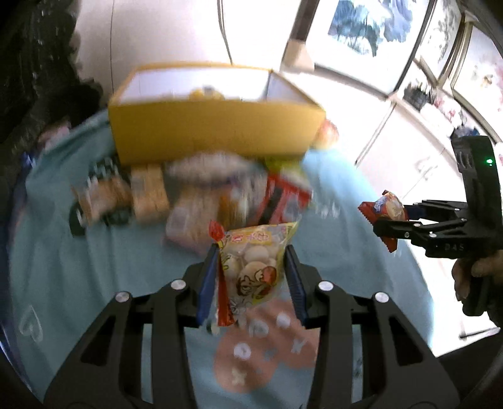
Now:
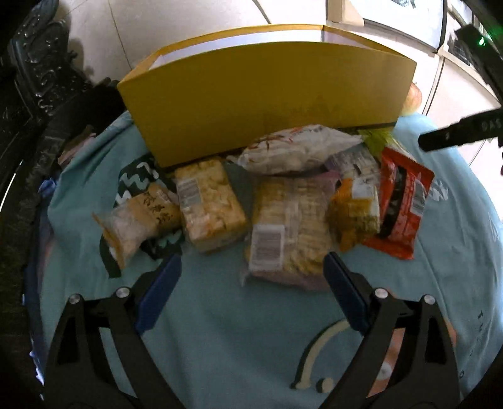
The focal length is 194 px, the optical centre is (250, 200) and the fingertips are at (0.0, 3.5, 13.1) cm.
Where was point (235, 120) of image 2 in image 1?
[175, 142]
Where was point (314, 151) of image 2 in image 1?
[218, 170]
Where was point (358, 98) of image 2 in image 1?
[268, 136]
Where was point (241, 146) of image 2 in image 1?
[176, 158]
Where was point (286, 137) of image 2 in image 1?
[202, 159]
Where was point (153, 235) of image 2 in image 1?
[110, 209]
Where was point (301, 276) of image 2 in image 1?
[196, 243]
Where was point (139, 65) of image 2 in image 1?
[121, 87]
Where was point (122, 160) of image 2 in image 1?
[94, 153]
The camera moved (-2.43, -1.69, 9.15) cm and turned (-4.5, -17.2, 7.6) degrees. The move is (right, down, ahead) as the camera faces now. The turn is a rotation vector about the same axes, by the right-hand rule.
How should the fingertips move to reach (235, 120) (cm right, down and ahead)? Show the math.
Match in image 1: (175, 142)
Lens distortion: small
Without the rotation = (175, 142) rotated by (4.5, 17.2, -7.6) degrees = (228, 136)
Disparity in y = 136 − 120 = 16 px
Pixels from centre = 136 − 200 = -64 px
Depth = (focal length × move down − pixels from centre × move ahead) / disparity = (194 × (-1.69) − (-64) × 9.15) / 16 = (-327.86 − (-585.6)) / 16 = 257.74 / 16 = 16.1 cm
Right of the camera ≈ -1.3 cm
Down from the camera ≈ -7.0 cm
Offset = (right, down, depth) − fingertips = (-1.3, -7.0, 16.1) − (0.0, 3.5, 13.1) = (-1.3, -10.5, 3.0) cm
Between the fingers? no
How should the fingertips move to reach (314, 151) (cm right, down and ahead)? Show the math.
Match in image 1: (218, 170)
Lens distortion: too large to triangulate
Depth ≈ 13.8 cm
Right of the camera ≈ 4.8 cm
Down from the camera ≈ -3.7 cm
Offset = (right, down, depth) − fingertips = (4.8, -3.7, 13.8) − (0.0, 3.5, 13.1) = (4.8, -7.2, 0.7) cm
Between the fingers? no
